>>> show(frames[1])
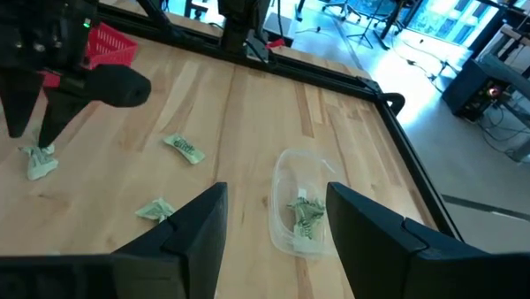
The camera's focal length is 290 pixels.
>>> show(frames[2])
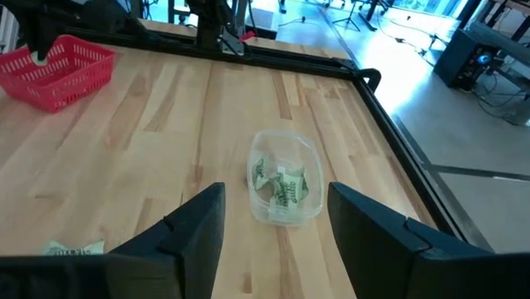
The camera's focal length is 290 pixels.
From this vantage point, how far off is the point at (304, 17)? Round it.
13 ft
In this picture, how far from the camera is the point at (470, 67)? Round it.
10 ft
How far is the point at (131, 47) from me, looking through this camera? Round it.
2 ft
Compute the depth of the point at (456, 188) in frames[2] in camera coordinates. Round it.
6 ft
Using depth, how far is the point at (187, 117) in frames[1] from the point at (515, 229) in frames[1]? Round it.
8 ft
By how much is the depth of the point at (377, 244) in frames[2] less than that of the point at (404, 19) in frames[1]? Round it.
14 ft
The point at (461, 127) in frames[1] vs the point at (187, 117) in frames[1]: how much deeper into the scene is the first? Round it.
8 ft
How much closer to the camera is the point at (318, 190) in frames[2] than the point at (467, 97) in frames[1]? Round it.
9 ft
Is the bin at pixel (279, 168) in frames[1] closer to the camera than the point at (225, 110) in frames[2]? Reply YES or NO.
YES
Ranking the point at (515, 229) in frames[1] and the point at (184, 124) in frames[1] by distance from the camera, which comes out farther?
the point at (515, 229) in frames[1]
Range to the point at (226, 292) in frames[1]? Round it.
1 ft
